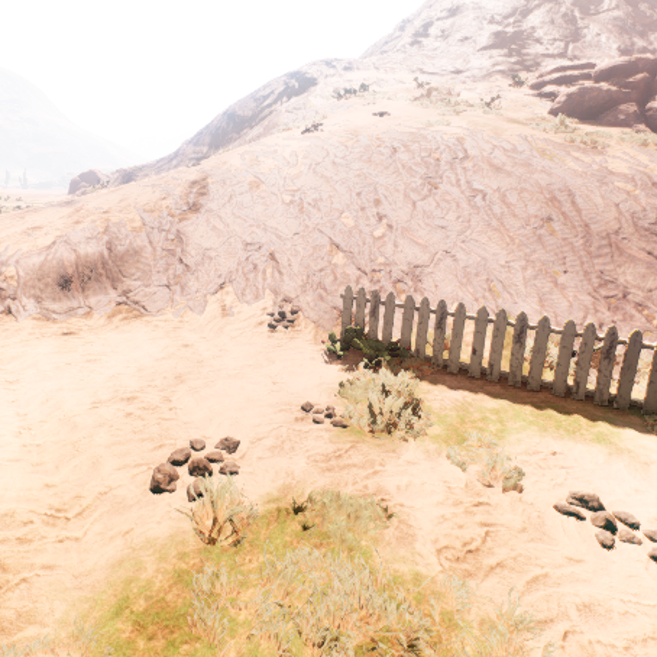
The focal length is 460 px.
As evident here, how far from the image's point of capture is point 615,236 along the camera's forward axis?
9.84m

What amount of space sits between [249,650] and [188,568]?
0.69 metres

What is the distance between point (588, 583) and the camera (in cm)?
344

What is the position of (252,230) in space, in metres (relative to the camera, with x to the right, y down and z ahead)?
(-1.65, -2.12, 9.67)

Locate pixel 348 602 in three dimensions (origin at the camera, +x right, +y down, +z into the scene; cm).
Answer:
(10, 159, 295)

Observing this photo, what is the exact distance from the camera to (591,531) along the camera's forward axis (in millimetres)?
3952

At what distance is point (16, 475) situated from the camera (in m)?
3.76

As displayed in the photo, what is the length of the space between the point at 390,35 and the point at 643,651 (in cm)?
4324

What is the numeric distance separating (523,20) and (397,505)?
110 ft

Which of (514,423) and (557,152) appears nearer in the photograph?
(514,423)

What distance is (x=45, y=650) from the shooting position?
2.50 m

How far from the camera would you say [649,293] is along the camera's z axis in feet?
29.7

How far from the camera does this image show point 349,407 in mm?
5474

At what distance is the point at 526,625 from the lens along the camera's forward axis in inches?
120

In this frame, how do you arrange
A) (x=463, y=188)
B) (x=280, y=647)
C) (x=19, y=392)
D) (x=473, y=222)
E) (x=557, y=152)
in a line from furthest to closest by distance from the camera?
(x=557, y=152) → (x=463, y=188) → (x=473, y=222) → (x=19, y=392) → (x=280, y=647)

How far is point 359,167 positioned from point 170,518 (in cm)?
988

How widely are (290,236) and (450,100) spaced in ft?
40.7

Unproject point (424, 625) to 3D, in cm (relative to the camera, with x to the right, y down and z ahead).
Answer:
(53, 168, 293)

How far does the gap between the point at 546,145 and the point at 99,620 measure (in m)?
13.8

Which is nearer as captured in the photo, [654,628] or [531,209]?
[654,628]

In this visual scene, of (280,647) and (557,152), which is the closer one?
(280,647)

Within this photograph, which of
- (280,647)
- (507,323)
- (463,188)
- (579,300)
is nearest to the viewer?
(280,647)

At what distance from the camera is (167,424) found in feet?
15.7
